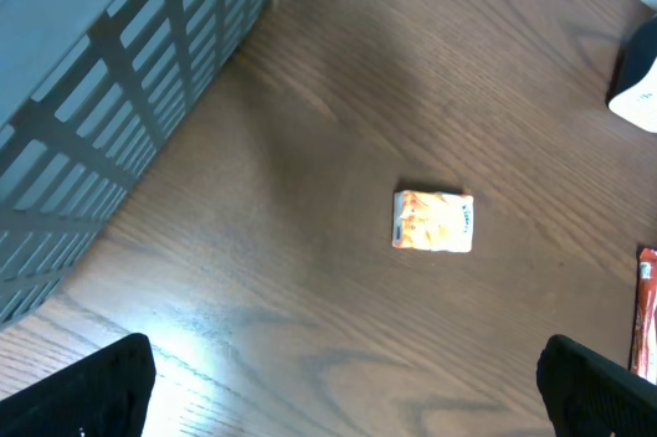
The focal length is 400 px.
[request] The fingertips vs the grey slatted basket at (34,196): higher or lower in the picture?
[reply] lower
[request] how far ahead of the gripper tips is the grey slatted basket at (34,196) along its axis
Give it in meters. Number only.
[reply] 0.089
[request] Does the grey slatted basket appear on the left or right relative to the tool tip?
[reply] left
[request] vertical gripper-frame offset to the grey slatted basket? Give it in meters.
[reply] 0.003 up
